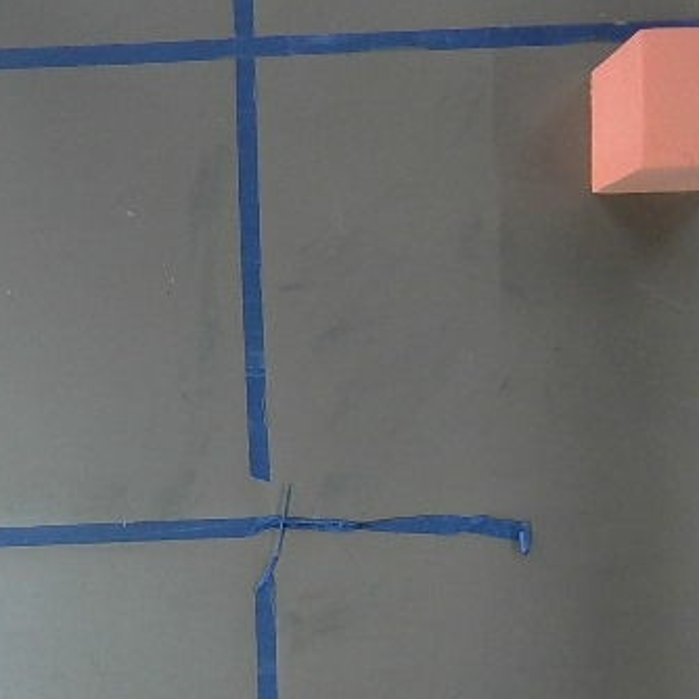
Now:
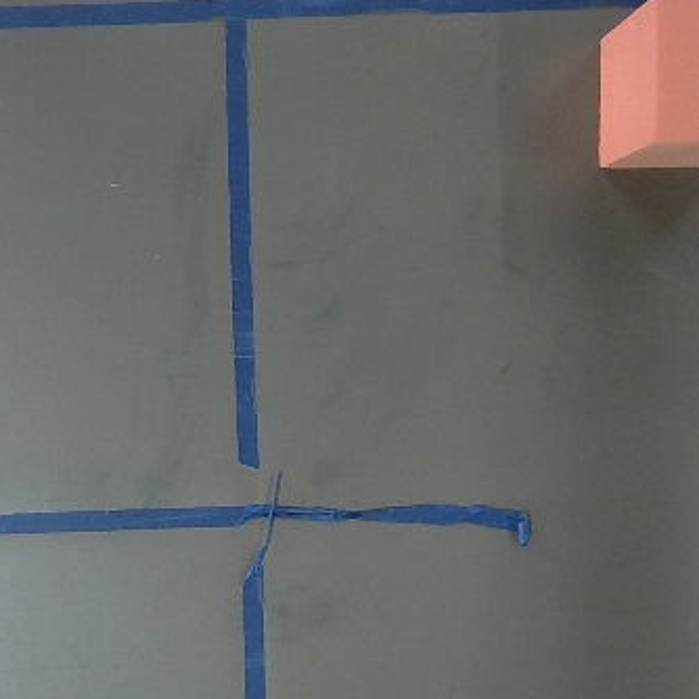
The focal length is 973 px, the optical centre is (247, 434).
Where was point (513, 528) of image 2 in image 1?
[515, 537]
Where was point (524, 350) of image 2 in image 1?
[522, 367]
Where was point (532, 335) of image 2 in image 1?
[530, 353]
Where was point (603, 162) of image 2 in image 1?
[595, 187]
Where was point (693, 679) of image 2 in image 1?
[692, 683]
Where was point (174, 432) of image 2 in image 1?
[189, 447]
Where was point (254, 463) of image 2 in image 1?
[265, 476]
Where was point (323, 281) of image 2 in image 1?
[329, 302]
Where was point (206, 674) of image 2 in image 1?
[220, 681]
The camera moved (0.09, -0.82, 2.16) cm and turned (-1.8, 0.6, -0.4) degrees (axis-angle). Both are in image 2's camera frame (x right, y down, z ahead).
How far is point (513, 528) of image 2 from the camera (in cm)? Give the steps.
Match in image 1: (515, 537)
Lens distortion: small
With the camera's turn undone = (515, 537) rotated by (1.8, -0.6, 0.4) degrees = (503, 508)
Disparity in y = 508 - 528 = -20 px
Pixels from centre = 508 - 434 = 74 px
Depth = (focal length * move down - pixels from centre * move ahead) / disparity = (973 * (-0.82) - 74 * 2.16) / (-20) = (-797.86 - 159.84) / (-20) = -957.7 / (-20) = 47.9 cm
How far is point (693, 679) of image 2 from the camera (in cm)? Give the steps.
Match in image 1: (692, 683)
Lens distortion: small
With the camera's turn undone = (692, 683) rotated by (1.8, -0.6, 0.4) degrees = (675, 653)
Disparity in y = 653 - 679 = -26 px
Pixels from centre = 653 - 434 = 219 px
Depth = (focal length * move down - pixels from centre * move ahead) / disparity = (973 * (-0.82) - 219 * 2.16) / (-26) = (-797.86 - 473.04) / (-26) = -1270.9 / (-26) = 48.9 cm
